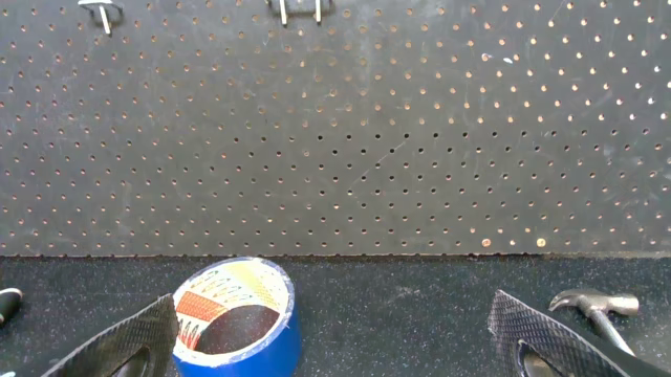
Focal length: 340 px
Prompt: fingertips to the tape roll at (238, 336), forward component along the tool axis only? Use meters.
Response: 0.103 meters

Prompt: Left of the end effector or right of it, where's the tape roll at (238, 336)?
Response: Left

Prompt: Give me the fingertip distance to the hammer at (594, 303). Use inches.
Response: 10.4 inches

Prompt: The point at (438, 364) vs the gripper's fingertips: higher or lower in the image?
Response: Lower

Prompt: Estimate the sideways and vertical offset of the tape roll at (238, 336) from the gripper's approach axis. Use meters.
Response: Left 0.075 meters and down 0.147 meters

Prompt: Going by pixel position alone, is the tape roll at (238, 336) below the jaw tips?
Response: Yes

